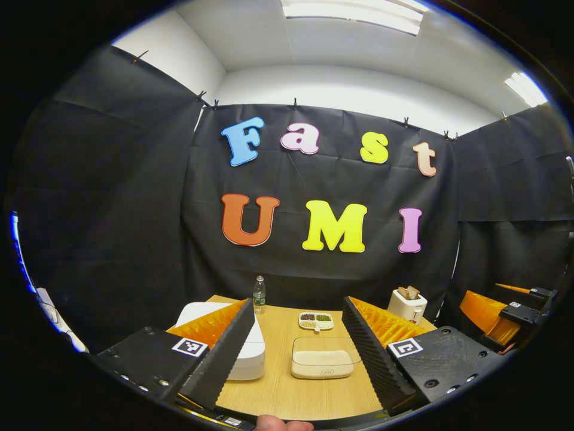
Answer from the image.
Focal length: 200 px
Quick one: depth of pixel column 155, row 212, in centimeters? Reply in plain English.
The depth of pixel column 155, row 212 is 78.4 cm.
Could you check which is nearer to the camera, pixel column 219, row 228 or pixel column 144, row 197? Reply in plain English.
Comparing pixel column 219, row 228 and pixel column 144, row 197, the smaller distance from the camera belongs to pixel column 144, row 197.
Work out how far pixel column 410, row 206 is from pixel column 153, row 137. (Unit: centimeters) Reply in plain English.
The 3D distance between pixel column 410, row 206 and pixel column 153, row 137 comes to 143.7 cm.
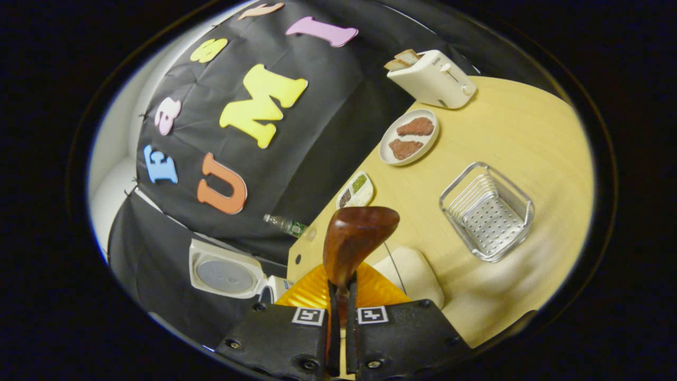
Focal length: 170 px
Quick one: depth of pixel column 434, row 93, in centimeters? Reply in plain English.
The depth of pixel column 434, row 93 is 28.6 cm.
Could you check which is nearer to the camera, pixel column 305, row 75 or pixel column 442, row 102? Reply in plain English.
Comparing pixel column 305, row 75 and pixel column 442, row 102, the smaller distance from the camera belongs to pixel column 442, row 102.
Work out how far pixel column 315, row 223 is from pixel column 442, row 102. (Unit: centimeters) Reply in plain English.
The 3D distance between pixel column 315, row 223 and pixel column 442, row 102 comes to 70.2 cm.
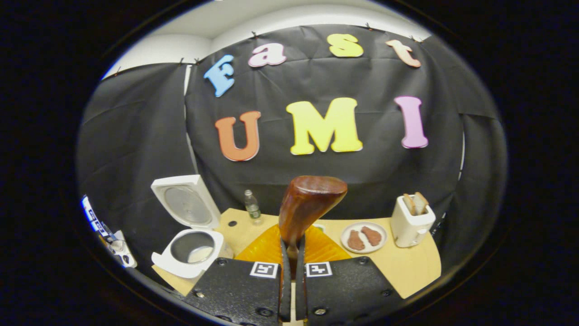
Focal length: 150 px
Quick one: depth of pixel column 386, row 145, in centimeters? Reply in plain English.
The depth of pixel column 386, row 145 is 60.1 cm.
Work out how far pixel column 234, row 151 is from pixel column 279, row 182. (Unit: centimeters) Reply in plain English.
The 3D distance between pixel column 234, row 151 and pixel column 279, row 182 comes to 34.9 cm.
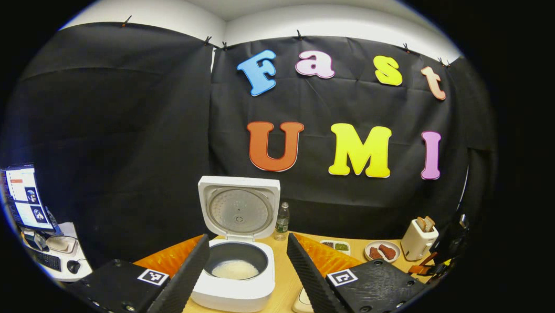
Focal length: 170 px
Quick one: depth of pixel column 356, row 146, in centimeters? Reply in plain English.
The depth of pixel column 356, row 146 is 76.7 cm.
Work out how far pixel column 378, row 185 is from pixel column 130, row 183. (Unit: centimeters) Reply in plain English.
The 3D distance between pixel column 378, row 185 and pixel column 130, row 183 comes to 120.8 cm.
